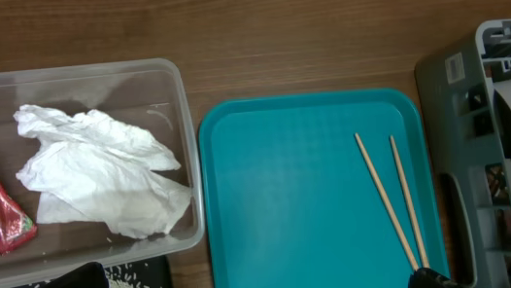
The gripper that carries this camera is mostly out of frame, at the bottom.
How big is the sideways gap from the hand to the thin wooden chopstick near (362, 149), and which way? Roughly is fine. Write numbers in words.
right: fourteen centimetres
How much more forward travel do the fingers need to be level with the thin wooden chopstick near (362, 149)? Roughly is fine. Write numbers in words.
thirty-three centimetres
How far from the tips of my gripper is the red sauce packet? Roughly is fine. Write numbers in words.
thirty-six centimetres
